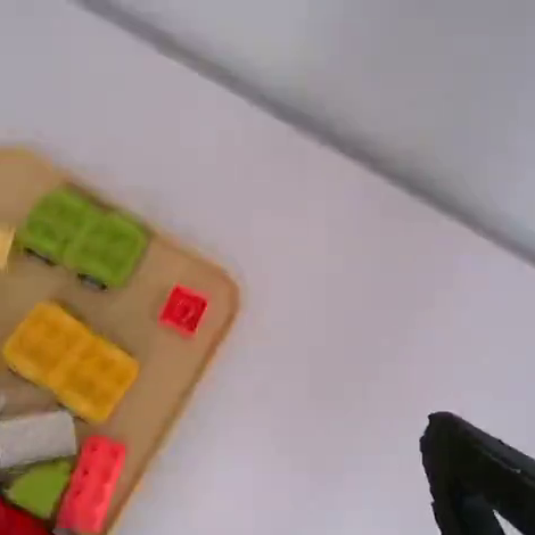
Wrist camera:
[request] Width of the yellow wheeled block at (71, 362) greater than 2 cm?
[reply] Yes
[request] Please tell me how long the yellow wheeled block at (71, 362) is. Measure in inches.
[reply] Probably 3.9 in.
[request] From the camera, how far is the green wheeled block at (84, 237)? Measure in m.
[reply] Close to 0.376 m.
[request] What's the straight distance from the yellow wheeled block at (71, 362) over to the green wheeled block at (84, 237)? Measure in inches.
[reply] They're about 4.1 in apart.
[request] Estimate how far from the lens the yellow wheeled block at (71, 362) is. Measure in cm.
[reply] Depth: 34.2 cm.
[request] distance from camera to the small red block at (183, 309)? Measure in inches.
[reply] 14.6 in.
